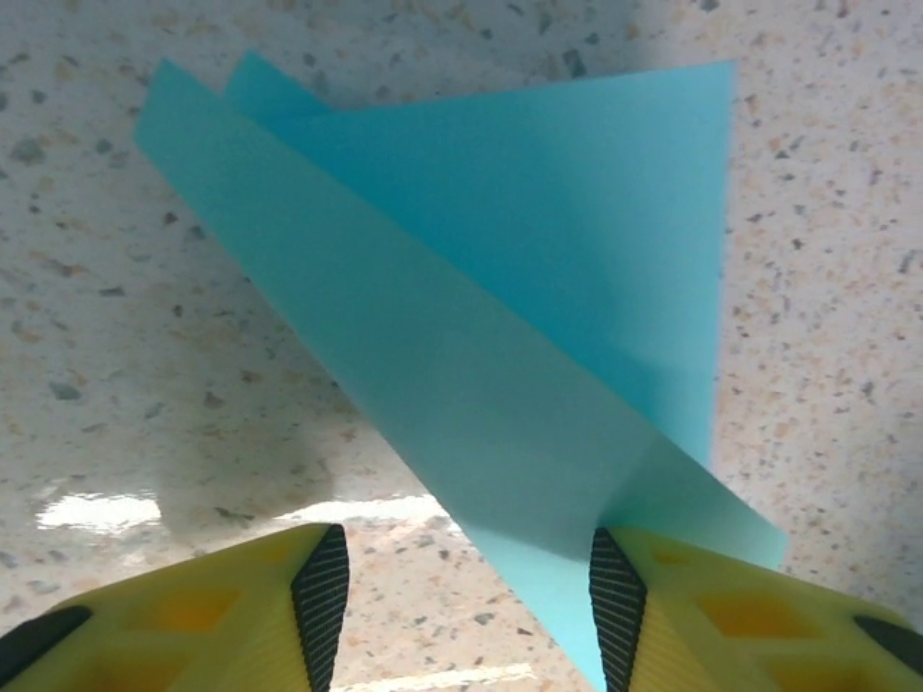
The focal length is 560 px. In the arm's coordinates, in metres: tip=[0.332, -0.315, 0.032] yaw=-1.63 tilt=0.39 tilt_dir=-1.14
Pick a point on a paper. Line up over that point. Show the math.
Paper: at (395, 306)
Spot straight below the gripper: (435, 490)
Offset right in the image ≈ -0.008 m
Offset up in the image ≈ 0.040 m
Image right, in the arm's axes = (cos(yaw), sin(yaw)) = (cos(-1.63), sin(-1.63)) = (-0.059, -0.998)
Image up, in the arm's axes = (-sin(yaw), cos(yaw)) = (0.998, -0.059)
Move = offset right × image right + offset up × image up = -0.008 × (-0.059, -0.998) + 0.040 × (0.998, -0.059) = (0.040, 0.006) m
Goal = tip + move = (0.332, -0.315) + (0.040, 0.006) = (0.372, -0.309) m
Length of the move = √(0.040² + 0.006²) = 0.040 m
Already lined up (within 0.02 m)? 0.040 ≥ 0.02, so no
